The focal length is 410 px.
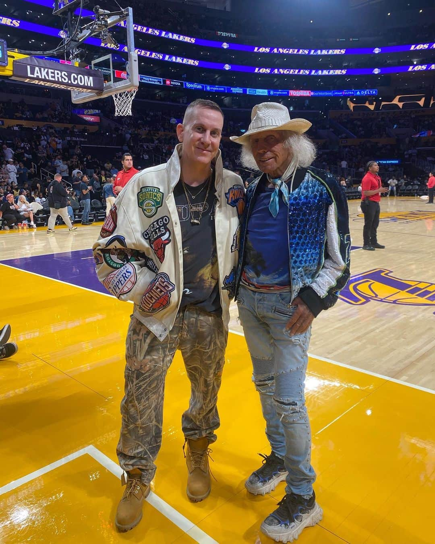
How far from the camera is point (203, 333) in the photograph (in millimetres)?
2059

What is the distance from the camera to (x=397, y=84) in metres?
38.8

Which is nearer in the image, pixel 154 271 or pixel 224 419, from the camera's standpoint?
pixel 154 271

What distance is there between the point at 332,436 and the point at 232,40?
37101 mm

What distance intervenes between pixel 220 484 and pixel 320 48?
42430 mm

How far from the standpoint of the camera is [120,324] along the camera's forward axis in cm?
474

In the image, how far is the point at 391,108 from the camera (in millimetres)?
37969

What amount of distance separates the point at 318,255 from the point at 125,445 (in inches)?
51.9

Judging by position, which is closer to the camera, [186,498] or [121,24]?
[186,498]

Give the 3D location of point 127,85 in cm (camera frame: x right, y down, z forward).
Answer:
(-133, -274, 602)

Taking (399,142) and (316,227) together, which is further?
(399,142)

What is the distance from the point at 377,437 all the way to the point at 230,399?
3.47 feet

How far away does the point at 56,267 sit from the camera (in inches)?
307

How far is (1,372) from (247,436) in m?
2.31

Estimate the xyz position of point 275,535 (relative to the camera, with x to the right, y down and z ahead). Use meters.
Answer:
(0.26, 1.19, 1.85)

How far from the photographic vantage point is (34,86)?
25.0 metres

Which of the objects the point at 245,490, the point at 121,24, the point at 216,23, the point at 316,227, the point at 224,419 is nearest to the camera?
the point at 316,227

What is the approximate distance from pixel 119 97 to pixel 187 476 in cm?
752

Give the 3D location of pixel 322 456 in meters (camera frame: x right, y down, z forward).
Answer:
(0.63, 1.11, 2.46)

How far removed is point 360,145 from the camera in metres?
36.0

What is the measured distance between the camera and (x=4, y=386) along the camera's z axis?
3379 mm

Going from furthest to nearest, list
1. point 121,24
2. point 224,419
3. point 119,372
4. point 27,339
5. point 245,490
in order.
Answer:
point 121,24
point 27,339
point 119,372
point 224,419
point 245,490

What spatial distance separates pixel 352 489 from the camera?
2.19 m
